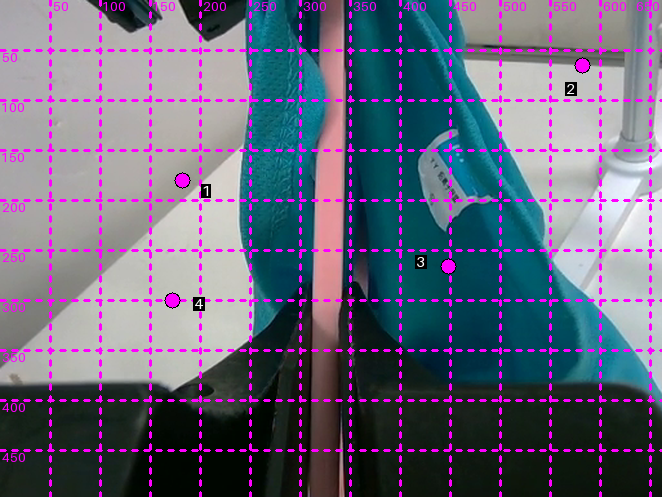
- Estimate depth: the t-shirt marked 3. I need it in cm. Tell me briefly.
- The depth is 15.5 cm.
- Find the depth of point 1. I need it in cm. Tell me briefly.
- Maybe 77.0 cm.
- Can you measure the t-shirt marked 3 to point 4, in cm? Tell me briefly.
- ~48.5 cm
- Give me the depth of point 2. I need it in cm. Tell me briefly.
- Roughly 58.5 cm.
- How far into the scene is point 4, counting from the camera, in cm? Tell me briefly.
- I'd estimate 58.6 cm.
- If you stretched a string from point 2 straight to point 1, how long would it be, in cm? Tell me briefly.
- 56.5 cm or so.
